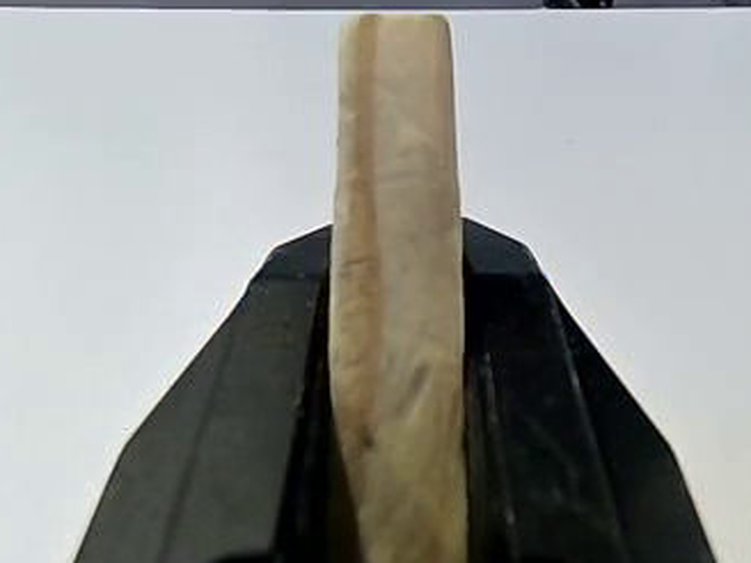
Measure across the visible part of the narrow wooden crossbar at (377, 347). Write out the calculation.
Physical size ≈ 1.2 cm
Opposite edges: (328, 349), (463, 346)
Size in the image = sqrt((463 - 328)^2 + (349 - 346)^2) = 135 px
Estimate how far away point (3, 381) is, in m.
0.184
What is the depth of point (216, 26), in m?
0.425
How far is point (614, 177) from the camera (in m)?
0.281
